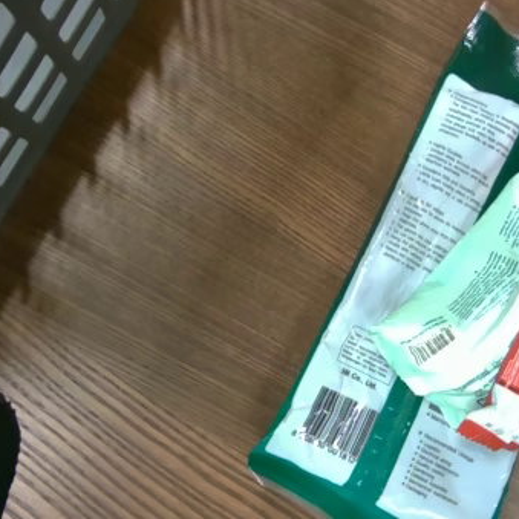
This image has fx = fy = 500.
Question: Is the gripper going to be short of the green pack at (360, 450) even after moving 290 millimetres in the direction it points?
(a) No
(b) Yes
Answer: (a) No

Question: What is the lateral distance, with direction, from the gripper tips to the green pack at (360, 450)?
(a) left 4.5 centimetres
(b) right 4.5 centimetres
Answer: (b) right 4.5 centimetres

